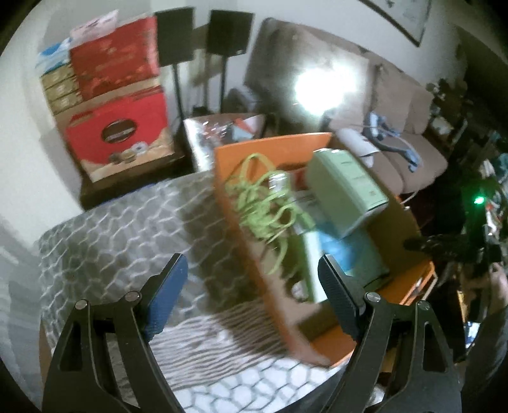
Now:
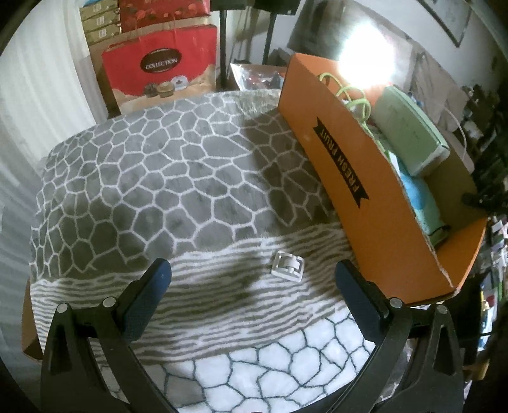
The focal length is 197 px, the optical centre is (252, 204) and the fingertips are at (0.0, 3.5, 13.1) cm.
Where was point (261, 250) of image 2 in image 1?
[202, 325]
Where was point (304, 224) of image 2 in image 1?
[232, 303]
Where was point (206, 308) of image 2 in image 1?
[172, 361]
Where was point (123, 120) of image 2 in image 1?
[93, 216]
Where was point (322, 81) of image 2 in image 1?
[244, 169]
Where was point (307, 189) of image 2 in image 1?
[235, 273]
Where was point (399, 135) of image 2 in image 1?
[330, 199]
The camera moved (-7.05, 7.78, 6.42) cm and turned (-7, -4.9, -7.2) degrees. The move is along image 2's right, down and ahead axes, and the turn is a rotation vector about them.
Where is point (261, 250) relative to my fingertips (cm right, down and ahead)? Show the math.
Same point in image 1: (202, 325)
Lens distortion: too large to triangulate
Depth by eye ≈ 16.9 cm
Right of the camera = (x - centre x) × depth / focal length = (261 - 252) × 16.9 / 197 = 0.8 cm
Down from the camera = (y - centre y) × depth / focal length = (250 - 204) × 16.9 / 197 = 3.9 cm
From the fingertips = (right, down, depth) - fingertips = (0.8, 3.9, 16.9) - (0.0, 3.5, 13.1) = (0.8, 0.4, 3.8) cm
Would closing now pinch that exact spot? no
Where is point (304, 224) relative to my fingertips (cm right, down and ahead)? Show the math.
Same point in image 1: (232, 303)
Lens distortion: too large to triangulate
Depth by eye ≈ 18.5 cm
Right of the camera = (x - centre x) × depth / focal length = (304 - 252) × 18.5 / 197 = 4.9 cm
Down from the camera = (y - centre y) × depth / focal length = (224 - 204) × 18.5 / 197 = 1.9 cm
From the fingertips = (right, down, depth) - fingertips = (4.9, 1.9, 18.5) - (0.0, 3.5, 13.1) = (4.9, -1.6, 5.4) cm
Would closing now pinch that exact spot? no
